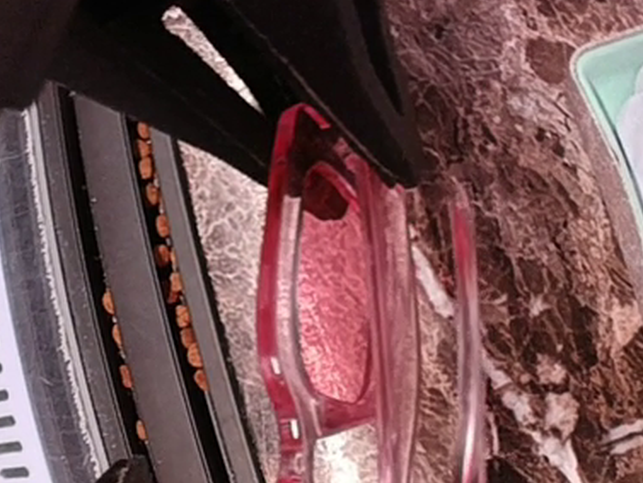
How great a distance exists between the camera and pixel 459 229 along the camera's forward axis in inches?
6.88

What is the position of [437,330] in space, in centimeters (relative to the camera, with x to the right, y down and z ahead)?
(3.5, 2.7, 17.5)

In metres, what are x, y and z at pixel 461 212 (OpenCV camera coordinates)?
(0.043, -0.009, 0.175)

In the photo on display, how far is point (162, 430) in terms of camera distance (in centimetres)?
19.5

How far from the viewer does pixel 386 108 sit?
107 mm

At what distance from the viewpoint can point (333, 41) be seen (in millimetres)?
89

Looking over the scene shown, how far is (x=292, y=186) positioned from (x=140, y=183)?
0.106 m

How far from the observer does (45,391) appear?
0.204 metres

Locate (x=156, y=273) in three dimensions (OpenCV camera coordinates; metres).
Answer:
(-0.058, 0.012, 0.200)

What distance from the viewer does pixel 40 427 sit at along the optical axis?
20.4 cm

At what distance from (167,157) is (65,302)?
68mm

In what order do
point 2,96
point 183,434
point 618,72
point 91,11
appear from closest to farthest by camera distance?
point 2,96
point 91,11
point 618,72
point 183,434

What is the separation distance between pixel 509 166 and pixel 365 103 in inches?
3.40

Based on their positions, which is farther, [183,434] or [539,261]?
[183,434]

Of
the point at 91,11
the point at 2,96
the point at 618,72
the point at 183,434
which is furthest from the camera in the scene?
the point at 183,434

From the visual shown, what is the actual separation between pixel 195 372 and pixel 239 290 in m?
0.036

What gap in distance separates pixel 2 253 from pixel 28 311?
0.089 feet

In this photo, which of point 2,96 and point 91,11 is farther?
point 91,11

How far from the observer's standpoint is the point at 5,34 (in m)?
0.035

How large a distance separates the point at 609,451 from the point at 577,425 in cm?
1.4

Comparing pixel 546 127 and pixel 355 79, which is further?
pixel 546 127

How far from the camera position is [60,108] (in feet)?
0.700

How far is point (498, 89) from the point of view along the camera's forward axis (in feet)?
0.570
